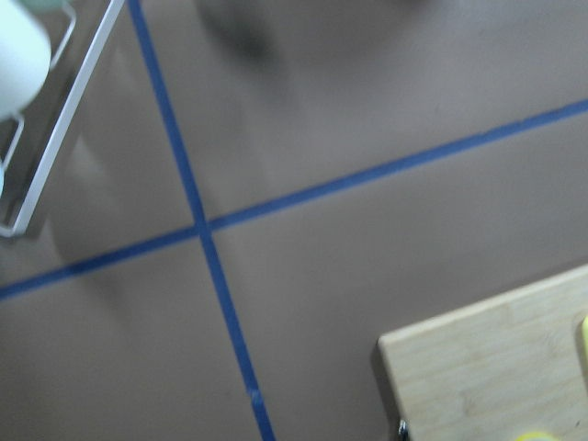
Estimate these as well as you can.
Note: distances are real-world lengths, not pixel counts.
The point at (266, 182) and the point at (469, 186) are 16.1 cm apart.
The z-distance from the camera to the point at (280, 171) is 33.7 cm.
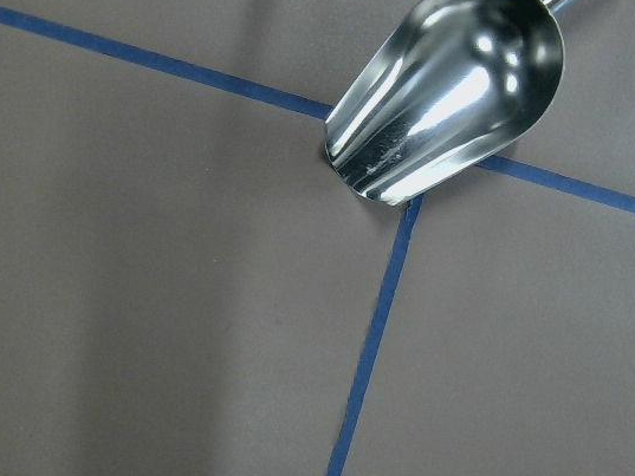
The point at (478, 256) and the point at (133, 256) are 22.2 cm apart.
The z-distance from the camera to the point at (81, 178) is 34.4 cm.
